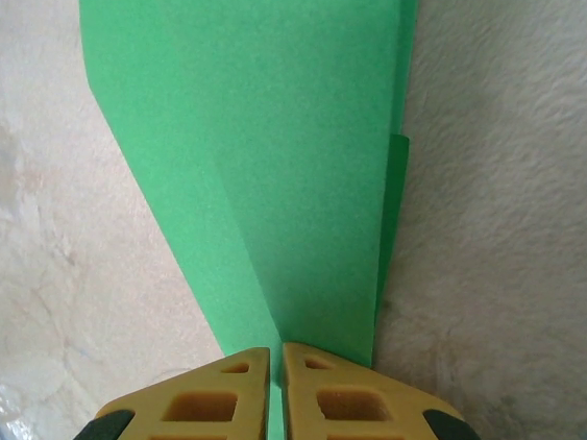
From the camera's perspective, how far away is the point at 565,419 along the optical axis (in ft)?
0.208

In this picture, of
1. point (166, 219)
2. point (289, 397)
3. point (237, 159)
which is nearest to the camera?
point (289, 397)

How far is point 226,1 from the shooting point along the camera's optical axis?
0.268 feet

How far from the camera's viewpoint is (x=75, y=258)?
15.0 cm

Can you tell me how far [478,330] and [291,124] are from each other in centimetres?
4.9

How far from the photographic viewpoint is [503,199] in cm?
6.2

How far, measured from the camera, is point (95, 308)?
0.485 ft

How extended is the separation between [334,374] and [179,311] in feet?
0.188

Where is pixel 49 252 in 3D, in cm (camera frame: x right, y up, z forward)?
(-10.0, -1.3, 16.3)

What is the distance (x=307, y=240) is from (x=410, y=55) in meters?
0.039

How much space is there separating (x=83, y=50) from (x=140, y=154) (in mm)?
38

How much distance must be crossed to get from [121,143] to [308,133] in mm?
65

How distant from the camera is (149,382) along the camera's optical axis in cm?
13.5

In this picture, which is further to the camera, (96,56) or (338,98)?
(96,56)

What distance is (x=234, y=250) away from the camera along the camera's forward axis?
98mm

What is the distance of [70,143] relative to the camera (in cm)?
13.4

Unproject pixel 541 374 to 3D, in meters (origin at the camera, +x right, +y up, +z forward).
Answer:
(0.038, -0.024, 0.064)

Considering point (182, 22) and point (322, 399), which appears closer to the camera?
point (322, 399)

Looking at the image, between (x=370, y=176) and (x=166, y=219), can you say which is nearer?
(x=370, y=176)

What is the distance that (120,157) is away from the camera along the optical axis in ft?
0.389

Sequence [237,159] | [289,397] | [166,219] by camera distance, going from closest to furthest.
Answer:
[289,397] → [237,159] → [166,219]

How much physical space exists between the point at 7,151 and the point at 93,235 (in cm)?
6.9

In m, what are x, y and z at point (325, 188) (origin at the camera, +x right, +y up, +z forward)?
(0.006, 0.006, 0.078)
